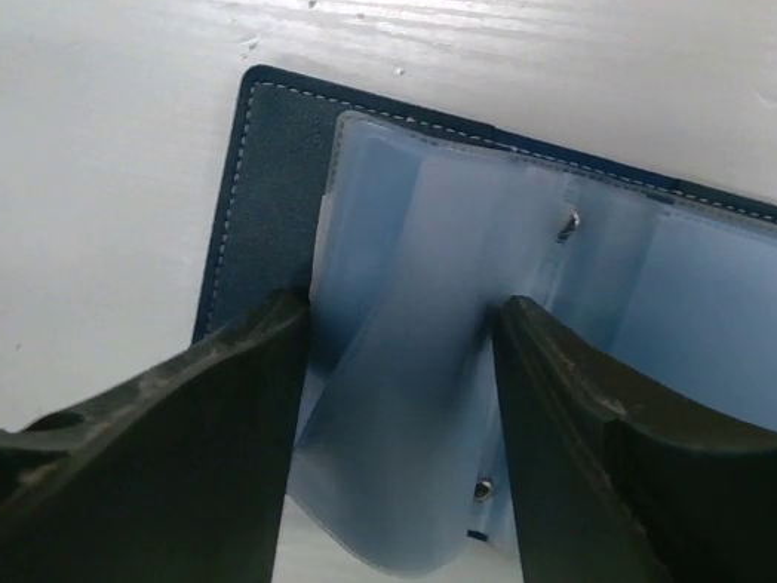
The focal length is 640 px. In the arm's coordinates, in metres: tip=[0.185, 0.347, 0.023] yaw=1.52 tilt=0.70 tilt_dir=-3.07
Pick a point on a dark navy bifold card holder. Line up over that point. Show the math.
Dark navy bifold card holder: at (421, 214)
Spot straight below the gripper: (399, 308)
Error right in the picture ≈ 0.007 m
Error up in the picture ≈ 0.026 m
Picture right, in the arm's axes = (cos(yaw), sin(yaw)) = (cos(1.52), sin(1.52)) = (0.051, 0.999)
Picture up, in the arm's axes = (-sin(yaw), cos(yaw)) = (-0.999, 0.051)
Move = error right × picture right + error up × picture up = 0.007 × (0.051, 0.999) + 0.026 × (-0.999, 0.051) = (-0.026, 0.008) m
Target = tip + move = (0.185, 0.347) + (-0.026, 0.008) = (0.159, 0.355) m
Distance to move = √((-0.026)² + 0.008²) = 0.027 m
Lined up before the move (within 0.02 m)? 0.027 ≥ 0.02, so no
